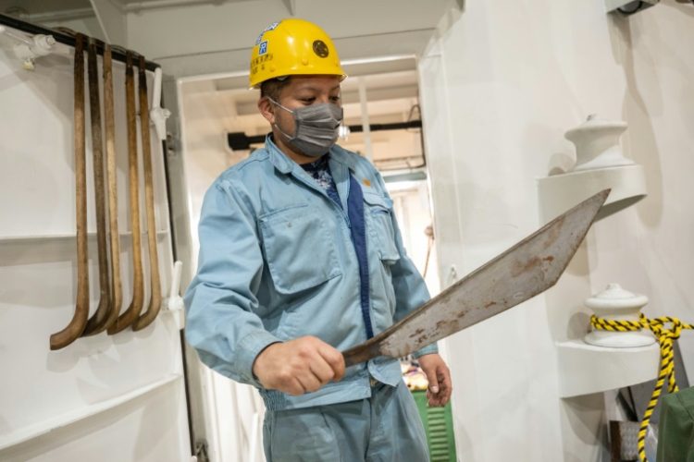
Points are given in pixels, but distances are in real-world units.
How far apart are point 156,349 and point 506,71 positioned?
5.09 ft

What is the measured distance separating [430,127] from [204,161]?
3.87 ft

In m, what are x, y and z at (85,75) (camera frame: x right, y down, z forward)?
(-0.84, -0.50, 1.51)

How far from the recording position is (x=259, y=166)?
3.54 feet

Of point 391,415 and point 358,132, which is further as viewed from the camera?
point 358,132

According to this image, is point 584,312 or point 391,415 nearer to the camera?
point 391,415

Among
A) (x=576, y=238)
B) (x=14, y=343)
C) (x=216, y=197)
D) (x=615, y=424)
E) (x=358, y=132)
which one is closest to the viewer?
(x=576, y=238)

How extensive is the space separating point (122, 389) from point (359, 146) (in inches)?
131

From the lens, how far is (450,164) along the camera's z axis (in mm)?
1758

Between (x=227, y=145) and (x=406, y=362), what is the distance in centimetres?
205

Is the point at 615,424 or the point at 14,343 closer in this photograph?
the point at 14,343

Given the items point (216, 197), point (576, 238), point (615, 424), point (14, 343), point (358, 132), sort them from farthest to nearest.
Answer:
point (358, 132) → point (615, 424) → point (14, 343) → point (216, 197) → point (576, 238)

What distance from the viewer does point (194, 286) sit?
0.91m

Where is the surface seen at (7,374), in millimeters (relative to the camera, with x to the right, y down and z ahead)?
(-883, 375, 1227)

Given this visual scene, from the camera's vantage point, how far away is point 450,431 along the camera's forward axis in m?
2.73

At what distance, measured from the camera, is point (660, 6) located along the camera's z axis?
1.80 metres

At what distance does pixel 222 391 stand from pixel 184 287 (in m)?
0.56

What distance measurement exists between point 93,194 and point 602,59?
1.77 meters

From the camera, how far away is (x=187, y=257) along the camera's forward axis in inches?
70.1

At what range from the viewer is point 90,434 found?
55.5 inches

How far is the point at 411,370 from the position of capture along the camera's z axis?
129 inches

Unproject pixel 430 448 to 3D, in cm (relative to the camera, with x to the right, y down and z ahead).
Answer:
(49, 127, 276)

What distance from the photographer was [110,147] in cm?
143
